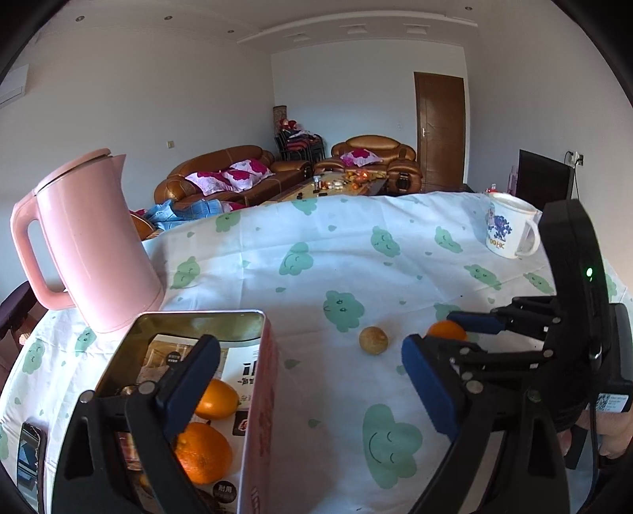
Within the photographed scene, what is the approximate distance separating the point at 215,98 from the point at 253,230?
3.460m

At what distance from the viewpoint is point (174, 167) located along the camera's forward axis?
2.326 meters

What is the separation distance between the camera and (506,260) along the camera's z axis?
12.44 inches

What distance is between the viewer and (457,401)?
0.197ft

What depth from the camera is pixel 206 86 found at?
237.5 cm

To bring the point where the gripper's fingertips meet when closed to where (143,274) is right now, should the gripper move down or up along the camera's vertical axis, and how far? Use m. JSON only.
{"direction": "up", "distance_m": 0.030}

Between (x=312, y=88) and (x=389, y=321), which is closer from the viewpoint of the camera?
(x=389, y=321)

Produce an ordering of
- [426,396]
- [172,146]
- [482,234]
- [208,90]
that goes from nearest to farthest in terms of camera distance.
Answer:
[426,396], [482,234], [172,146], [208,90]

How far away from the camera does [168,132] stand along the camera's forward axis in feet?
6.920

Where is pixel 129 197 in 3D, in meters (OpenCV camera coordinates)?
(-1.838, -0.742, 1.875)

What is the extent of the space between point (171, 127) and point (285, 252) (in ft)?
9.469

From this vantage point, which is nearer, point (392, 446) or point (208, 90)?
point (392, 446)

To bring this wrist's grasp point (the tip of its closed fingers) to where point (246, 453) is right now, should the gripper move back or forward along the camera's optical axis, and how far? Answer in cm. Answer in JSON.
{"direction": "back", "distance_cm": 2.9}

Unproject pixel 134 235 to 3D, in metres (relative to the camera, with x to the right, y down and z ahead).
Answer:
(-0.233, -0.047, 0.258)

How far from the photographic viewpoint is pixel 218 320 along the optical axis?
0.214 m

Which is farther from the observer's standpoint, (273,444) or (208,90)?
(208,90)

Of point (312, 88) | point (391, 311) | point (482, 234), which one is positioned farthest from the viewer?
point (312, 88)

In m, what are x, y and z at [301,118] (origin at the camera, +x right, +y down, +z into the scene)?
(-0.153, -2.819, 3.867)

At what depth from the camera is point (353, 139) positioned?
136.66 inches

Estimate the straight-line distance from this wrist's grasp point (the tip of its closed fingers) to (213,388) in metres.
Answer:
0.093

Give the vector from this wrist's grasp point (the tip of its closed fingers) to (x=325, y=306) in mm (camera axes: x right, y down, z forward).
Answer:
(17, 6, 141)

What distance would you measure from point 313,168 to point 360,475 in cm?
382.3

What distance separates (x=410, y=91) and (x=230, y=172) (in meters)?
3.240

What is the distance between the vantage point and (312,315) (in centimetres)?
26.1

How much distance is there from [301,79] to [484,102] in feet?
10.372

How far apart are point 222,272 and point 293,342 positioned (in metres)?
0.178

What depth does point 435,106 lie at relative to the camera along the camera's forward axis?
2.976 meters
